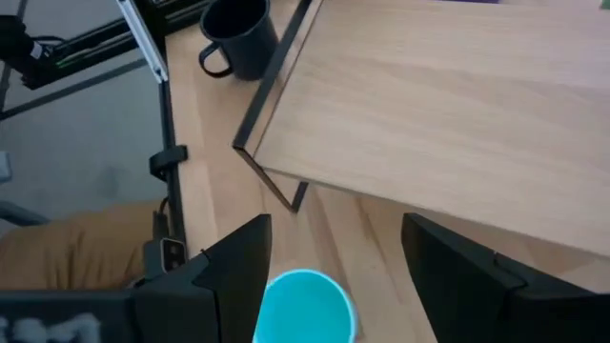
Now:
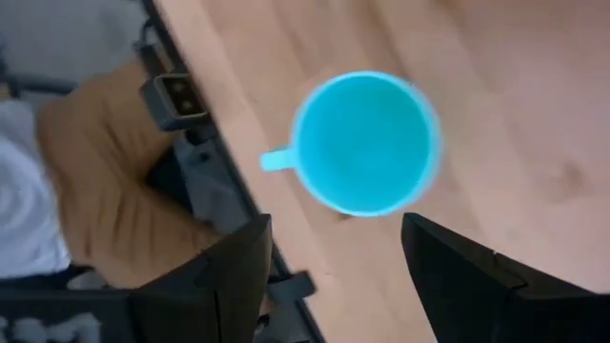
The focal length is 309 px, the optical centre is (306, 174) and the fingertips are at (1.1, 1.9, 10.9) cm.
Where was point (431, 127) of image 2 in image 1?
[351, 319]
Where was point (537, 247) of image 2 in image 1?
out of view
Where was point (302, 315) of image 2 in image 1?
out of view
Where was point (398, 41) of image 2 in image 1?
[341, 254]
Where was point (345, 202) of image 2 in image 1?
out of view
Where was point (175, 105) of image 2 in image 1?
[165, 261]
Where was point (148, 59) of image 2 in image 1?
[160, 224]
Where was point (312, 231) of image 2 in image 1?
out of view
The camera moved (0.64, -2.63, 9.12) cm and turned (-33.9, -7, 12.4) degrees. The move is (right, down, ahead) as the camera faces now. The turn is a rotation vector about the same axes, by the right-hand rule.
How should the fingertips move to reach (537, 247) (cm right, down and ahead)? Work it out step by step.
Match in image 1: out of view, so can't triangulate
Depth by eye ≈ 24.4 cm
Right of the camera ≈ 18.4 cm
Down from the camera ≈ 5.8 cm
Offset = (right, down, depth) − fingertips = (18.4, 5.8, 24.4) − (1.1, 1.9, 10.9) = (17.3, 3.9, 13.5) cm
Is that point where the fingertips would close? no
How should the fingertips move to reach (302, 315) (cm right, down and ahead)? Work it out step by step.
Match in image 1: out of view, so can't triangulate
Depth by eye ≈ 33.5 cm
Right of the camera = (x − centre x) × depth ÷ focal length = (302 − 306) × 33.5 ÷ 309 = -0.4 cm
Down from the camera = (y − centre y) × depth ÷ focal length = (315 − 174) × 33.5 ÷ 309 = 15.3 cm
Offset = (right, down, depth) − fingertips = (-0.4, 15.3, 33.5) − (1.1, 1.9, 10.9) = (-1.5, 13.4, 22.6) cm
Is that point where the fingertips would close? no
